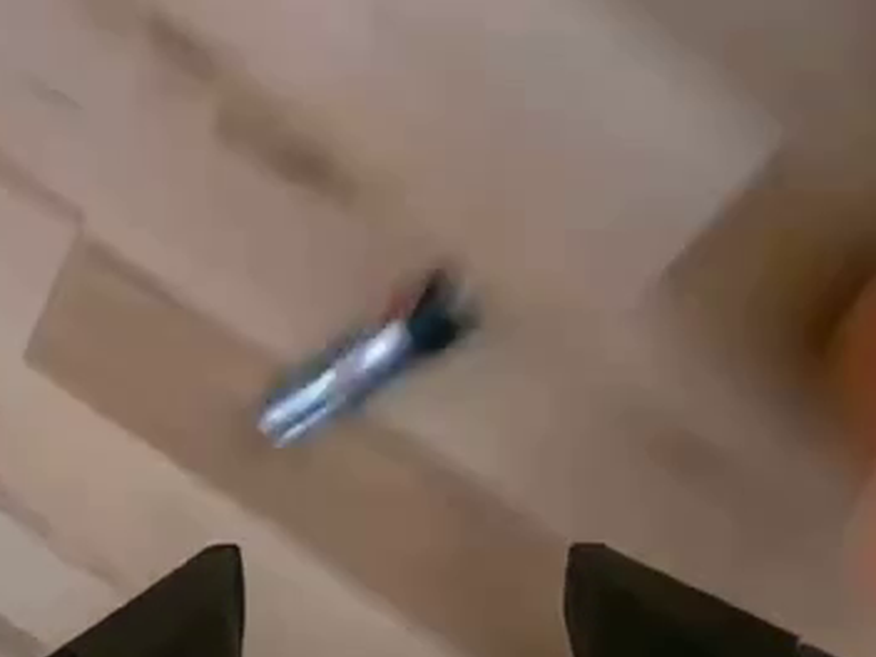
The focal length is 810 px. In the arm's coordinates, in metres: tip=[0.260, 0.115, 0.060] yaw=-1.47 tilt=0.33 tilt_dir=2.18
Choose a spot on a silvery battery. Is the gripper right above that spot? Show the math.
Silvery battery: pixel (359, 377)
Where the gripper would land: (492, 370)
Error right in the picture ≈ -0.028 m
Error up in the picture ≈ -0.005 m
Picture right, in the arm's axes = (cos(yaw), sin(yaw)) = (cos(-1.47), sin(-1.47)) = (0.101, -0.995)
Picture up, in the arm's axes = (-sin(yaw), cos(yaw)) = (0.995, 0.101)
Move = error right * picture right + error up * picture up = -0.028 * (0.101, -0.995) + (-0.005) * (0.995, 0.101) = (-0.008, 0.027) m
New position = tip + move = (0.260, 0.115) + (-0.008, 0.027) = (0.252, 0.142) m
Distance to move = sqrt((-0.008)^2 + 0.027^2) = 0.028 m
Lined up (within 0.02 m)? 0.028 >= 0.02, so no
